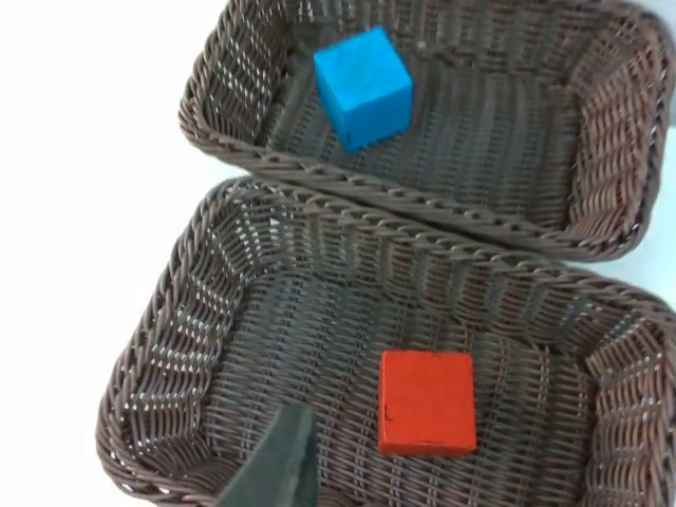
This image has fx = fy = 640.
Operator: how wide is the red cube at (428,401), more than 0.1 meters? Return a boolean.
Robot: false
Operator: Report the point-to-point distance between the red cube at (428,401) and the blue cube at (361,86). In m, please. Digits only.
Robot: 0.202
